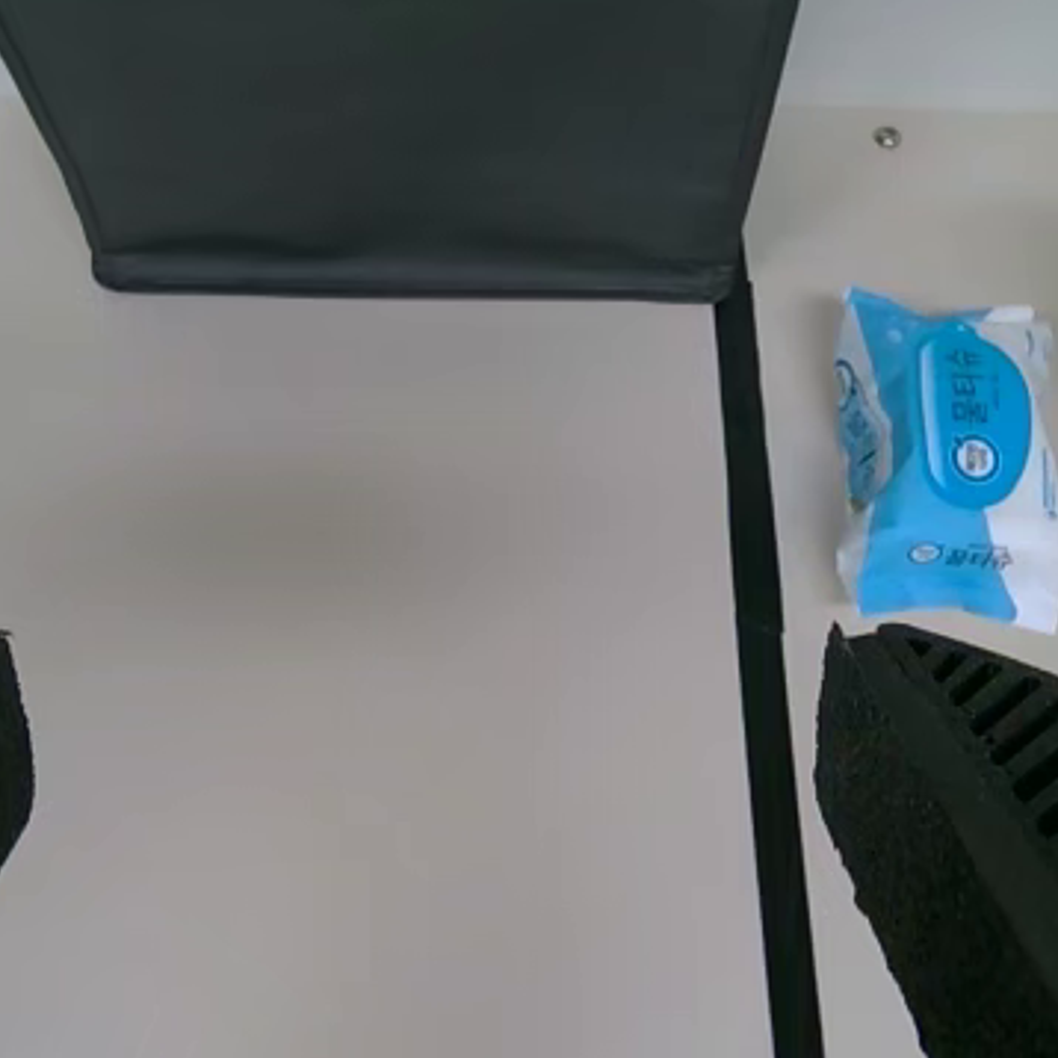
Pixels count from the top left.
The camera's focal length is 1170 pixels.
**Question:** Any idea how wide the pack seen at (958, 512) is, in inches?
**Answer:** 3.1

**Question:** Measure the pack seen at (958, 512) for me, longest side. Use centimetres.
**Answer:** 11.8

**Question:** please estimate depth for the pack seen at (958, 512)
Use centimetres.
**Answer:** 43.4

